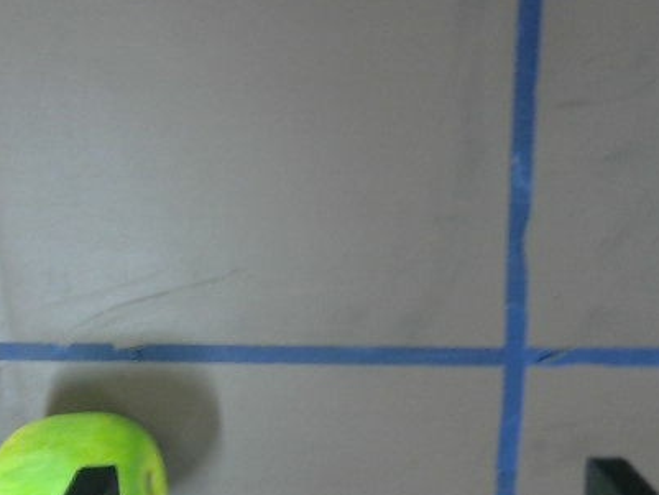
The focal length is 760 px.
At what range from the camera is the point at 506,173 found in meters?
0.325

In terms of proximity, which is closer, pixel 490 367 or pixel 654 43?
pixel 654 43

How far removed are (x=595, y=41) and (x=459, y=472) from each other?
0.207 m

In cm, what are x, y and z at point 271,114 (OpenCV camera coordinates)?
(-2.4, -5.6, 31.5)

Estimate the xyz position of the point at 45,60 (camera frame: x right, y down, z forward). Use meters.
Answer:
(-0.118, -0.077, 0.307)

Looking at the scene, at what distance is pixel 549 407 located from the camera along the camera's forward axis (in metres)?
0.363

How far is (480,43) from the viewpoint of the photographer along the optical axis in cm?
30.7

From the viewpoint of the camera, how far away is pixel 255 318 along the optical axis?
1.138 ft

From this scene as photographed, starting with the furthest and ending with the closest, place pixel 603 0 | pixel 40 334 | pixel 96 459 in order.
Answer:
pixel 40 334 → pixel 96 459 → pixel 603 0

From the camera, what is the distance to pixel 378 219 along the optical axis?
0.332 m

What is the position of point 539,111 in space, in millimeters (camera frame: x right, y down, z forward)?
(86, -56, 316)

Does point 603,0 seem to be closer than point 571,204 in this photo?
Yes

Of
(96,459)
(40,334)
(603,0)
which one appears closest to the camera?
(603,0)

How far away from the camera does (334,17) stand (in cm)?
30.2

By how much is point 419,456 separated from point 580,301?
4.14 inches

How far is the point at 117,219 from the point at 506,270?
0.565 feet

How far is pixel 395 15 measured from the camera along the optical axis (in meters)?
0.302

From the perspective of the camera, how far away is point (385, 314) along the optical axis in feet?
1.138

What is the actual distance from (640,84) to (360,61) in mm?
113

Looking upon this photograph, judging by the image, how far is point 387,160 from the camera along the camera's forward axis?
0.323m

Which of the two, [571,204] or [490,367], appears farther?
[490,367]

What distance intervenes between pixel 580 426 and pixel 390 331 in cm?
10.2

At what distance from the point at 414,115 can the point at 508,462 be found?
6.84 inches
